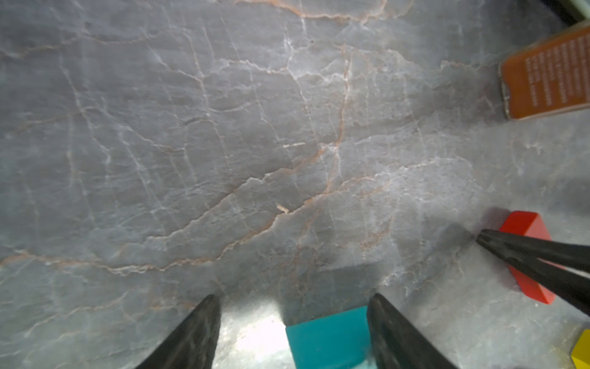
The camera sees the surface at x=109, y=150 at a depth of 8 cm.
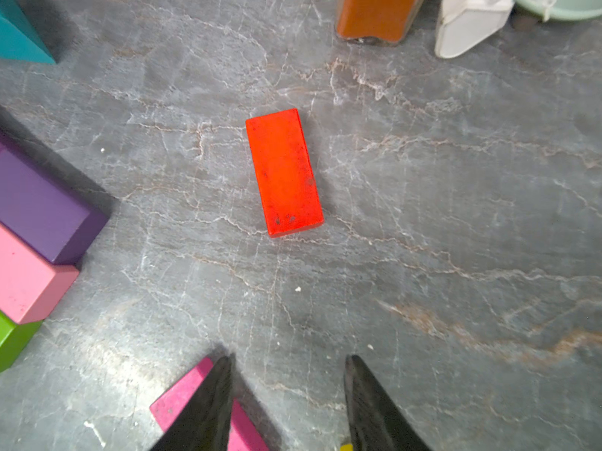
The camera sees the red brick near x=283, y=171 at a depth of 13 cm.
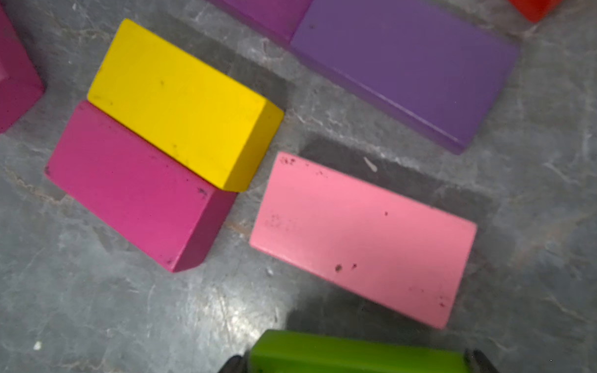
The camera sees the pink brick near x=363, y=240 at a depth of 9 cm.
